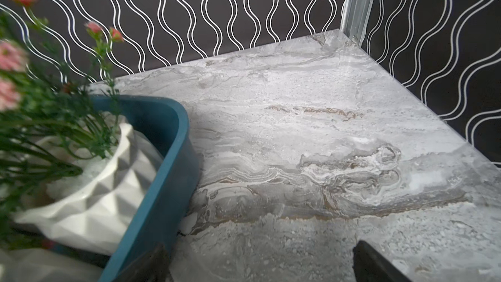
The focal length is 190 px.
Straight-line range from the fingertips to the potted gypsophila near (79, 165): 15 centimeters.
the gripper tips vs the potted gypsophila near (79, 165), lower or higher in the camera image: Lower.
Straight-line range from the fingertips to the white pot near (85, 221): 12 centimeters.
